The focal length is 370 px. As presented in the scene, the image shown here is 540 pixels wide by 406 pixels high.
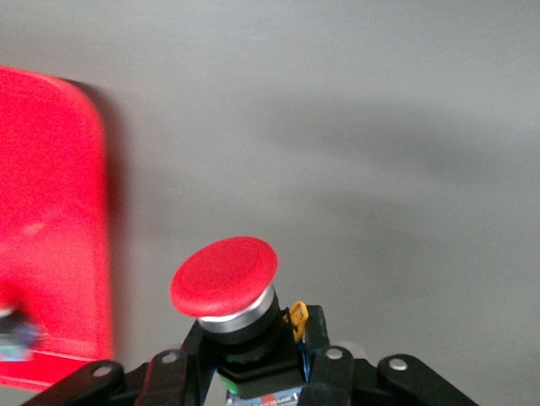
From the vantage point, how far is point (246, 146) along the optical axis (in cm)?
28.8

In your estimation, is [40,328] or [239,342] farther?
[40,328]

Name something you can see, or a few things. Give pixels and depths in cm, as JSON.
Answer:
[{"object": "small blurred switch", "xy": [5, 332], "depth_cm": 36.4}, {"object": "red tray", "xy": [38, 230], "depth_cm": 33.9}, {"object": "red button", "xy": [224, 276], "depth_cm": 11.8}]

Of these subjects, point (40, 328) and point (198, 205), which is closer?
point (198, 205)

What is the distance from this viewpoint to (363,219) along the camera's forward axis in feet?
1.00

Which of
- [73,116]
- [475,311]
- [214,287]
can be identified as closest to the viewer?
[214,287]

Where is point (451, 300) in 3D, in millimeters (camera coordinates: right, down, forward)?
(169, 91, 331)

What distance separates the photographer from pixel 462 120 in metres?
0.26

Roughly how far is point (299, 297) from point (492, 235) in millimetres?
178

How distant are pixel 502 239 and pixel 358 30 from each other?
0.688 ft

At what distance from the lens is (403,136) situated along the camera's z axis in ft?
0.90

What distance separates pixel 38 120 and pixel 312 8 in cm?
22.6

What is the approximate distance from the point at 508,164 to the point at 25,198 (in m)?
0.40

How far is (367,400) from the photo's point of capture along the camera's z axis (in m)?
0.10

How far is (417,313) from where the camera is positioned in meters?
0.34

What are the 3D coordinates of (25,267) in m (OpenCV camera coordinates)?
(-0.237, 0.063, 0.360)

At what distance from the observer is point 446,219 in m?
0.30

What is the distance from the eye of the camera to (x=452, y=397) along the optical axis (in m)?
0.09
